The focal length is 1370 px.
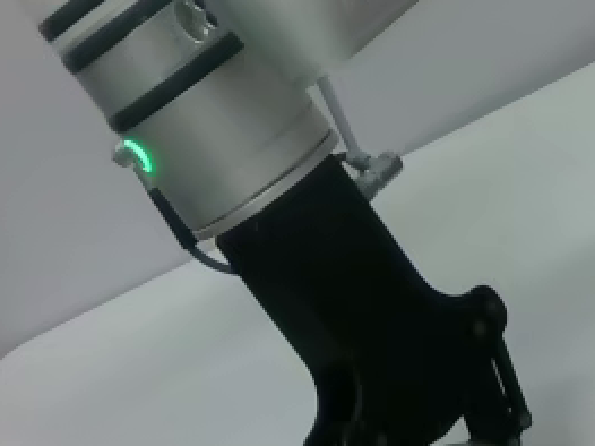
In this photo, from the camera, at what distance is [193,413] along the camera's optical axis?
66.6 cm

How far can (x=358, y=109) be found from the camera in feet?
2.67

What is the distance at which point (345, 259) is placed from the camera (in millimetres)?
424

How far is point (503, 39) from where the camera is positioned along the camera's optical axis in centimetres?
81.2

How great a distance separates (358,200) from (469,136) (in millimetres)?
387

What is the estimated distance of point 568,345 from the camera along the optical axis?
0.58 metres

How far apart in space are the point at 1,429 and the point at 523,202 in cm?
30.1

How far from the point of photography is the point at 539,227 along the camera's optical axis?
675 mm

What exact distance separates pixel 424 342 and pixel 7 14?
401mm

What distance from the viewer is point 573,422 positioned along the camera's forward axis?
1.751 feet

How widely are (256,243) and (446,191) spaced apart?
34.9 cm

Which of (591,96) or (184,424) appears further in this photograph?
(591,96)

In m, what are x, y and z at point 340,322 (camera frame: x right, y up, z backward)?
(0.013, -0.031, -0.426)

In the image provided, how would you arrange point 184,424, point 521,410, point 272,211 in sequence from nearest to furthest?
point 272,211 < point 521,410 < point 184,424

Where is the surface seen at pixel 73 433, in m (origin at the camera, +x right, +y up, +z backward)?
(-0.113, -0.106, -0.699)

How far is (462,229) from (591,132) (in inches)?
3.78

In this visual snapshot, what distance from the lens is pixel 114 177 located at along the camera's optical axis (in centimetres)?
79.8

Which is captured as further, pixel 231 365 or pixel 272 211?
pixel 231 365

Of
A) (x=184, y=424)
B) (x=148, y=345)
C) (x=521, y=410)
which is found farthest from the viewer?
(x=148, y=345)

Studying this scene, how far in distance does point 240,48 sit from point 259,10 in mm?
27

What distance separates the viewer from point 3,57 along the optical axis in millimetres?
762

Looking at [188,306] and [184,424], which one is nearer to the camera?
[184,424]

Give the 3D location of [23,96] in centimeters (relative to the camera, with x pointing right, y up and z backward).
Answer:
(-15.1, 7.0, -77.2)
